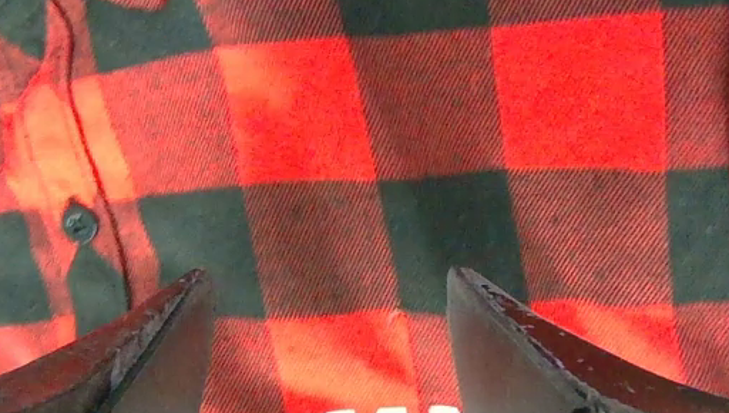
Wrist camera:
(1) does pixel x=20, y=83 sit further than 0.091 m away from the lens
Write 1 for yes and 0 for no.
Solution: 1
(2) At which pixel can you see any checks, and how far away, in meters? It may not be in the frame, in which case answer none.
Solution: x=577, y=98, 0.15 m
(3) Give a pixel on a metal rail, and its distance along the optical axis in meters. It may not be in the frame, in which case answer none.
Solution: none
